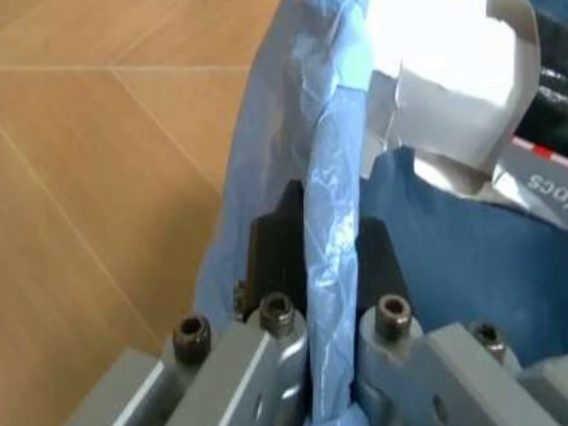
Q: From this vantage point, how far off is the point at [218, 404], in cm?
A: about 6.9 centimetres
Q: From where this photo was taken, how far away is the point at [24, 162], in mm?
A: about 498 millimetres
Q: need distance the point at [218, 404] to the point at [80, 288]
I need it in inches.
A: about 17.2 inches
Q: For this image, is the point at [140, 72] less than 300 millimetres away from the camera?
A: no
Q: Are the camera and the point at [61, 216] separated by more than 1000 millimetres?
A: no
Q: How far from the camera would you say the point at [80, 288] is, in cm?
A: about 44.9 centimetres
